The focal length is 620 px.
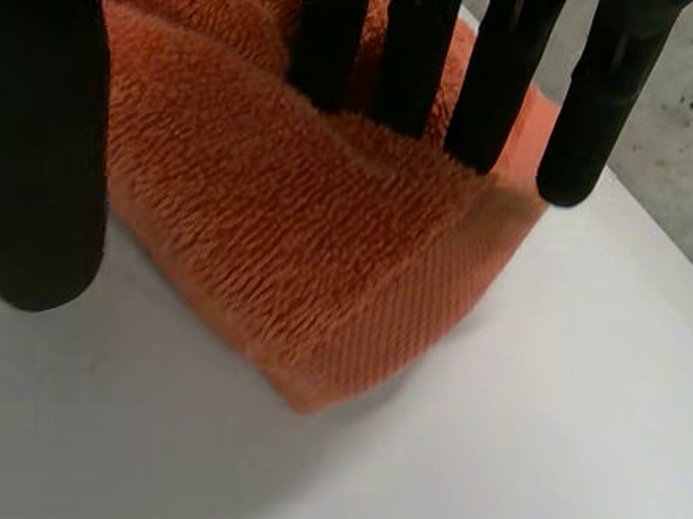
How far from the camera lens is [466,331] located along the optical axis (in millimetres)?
293

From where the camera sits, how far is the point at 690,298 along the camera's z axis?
1.460 ft

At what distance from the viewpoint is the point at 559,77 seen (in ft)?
1.82

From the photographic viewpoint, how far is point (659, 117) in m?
0.52

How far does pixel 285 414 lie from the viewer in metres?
0.22

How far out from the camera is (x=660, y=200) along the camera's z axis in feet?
1.72
